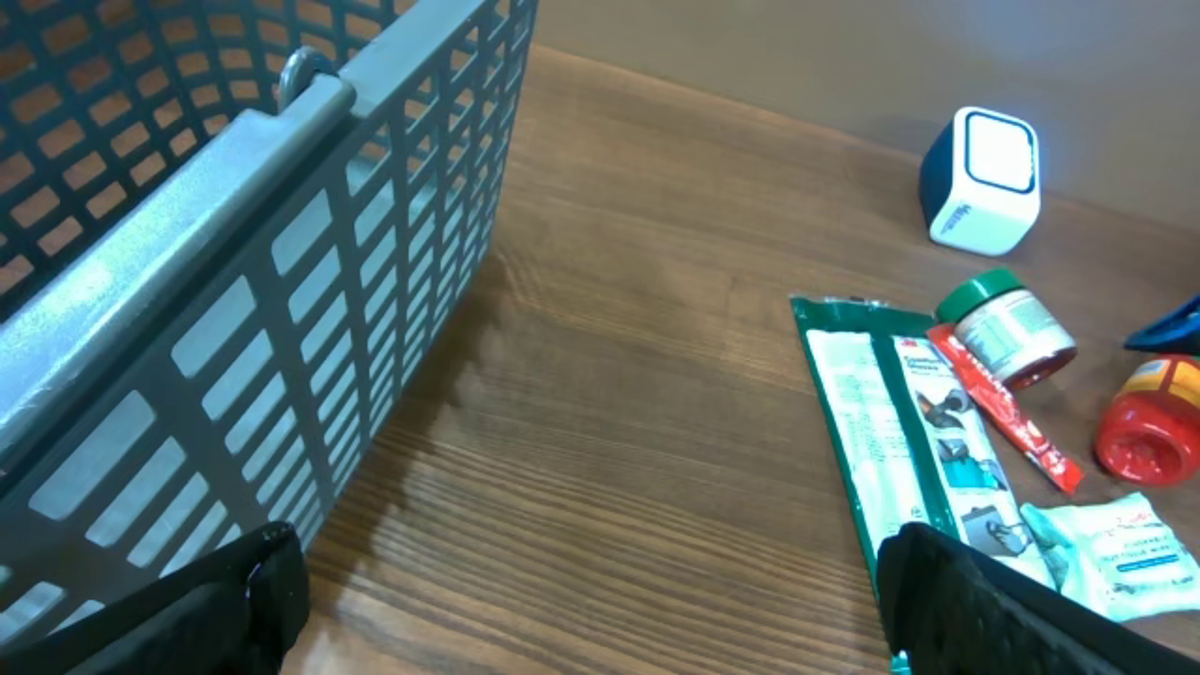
How do the basket and the jar @ [1009, 330] compare, which is closer to the camera?
=> the basket
How wide does the jar @ [1009, 330] measure (inches)?
=> about 2.4 in
Okay, and how long is the jar @ [1009, 330] (inches)?
=> about 3.7 in
